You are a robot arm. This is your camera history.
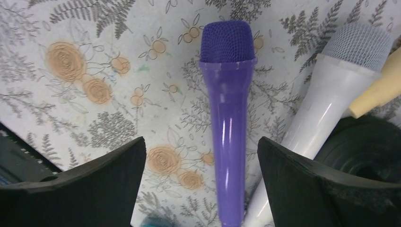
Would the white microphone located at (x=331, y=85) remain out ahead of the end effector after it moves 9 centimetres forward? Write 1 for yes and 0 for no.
0
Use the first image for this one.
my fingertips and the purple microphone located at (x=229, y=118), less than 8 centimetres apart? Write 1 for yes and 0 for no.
1
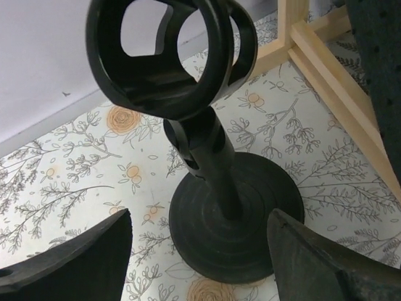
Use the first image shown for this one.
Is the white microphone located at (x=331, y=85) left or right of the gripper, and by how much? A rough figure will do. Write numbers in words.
Right: eleven centimetres
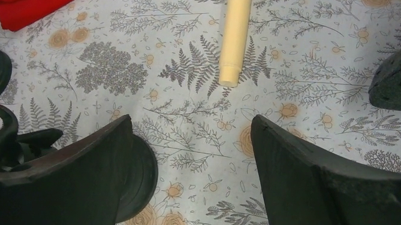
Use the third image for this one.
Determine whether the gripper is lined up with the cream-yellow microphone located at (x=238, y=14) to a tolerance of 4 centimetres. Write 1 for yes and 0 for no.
0
